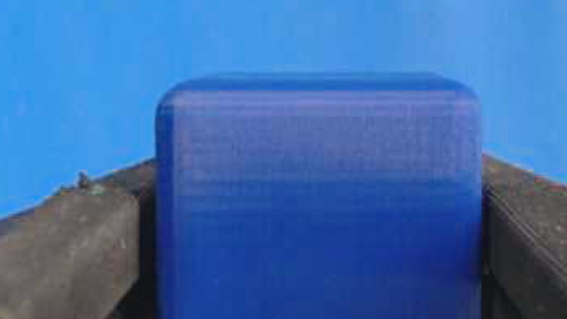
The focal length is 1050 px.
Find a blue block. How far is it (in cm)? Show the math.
Pixel: (316, 232)
Endpoints: (156, 236), (480, 236)
Size in pixels = 480 - 156 = 324 px
Physical size: about 4.2 cm
Distance from the camera = focal length * physical size / size in pixels = 1050 * 4.2 / 324 = 13.6 cm
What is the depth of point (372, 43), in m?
0.35
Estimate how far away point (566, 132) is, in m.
0.35
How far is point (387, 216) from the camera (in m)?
0.14
